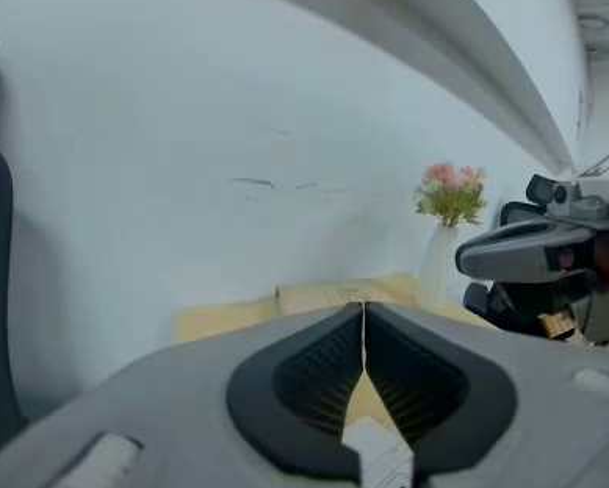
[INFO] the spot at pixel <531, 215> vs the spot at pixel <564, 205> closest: the spot at pixel <564, 205>
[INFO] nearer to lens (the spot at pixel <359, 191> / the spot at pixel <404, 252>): the spot at pixel <359, 191>
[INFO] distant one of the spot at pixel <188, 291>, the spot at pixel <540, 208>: the spot at pixel <540, 208>
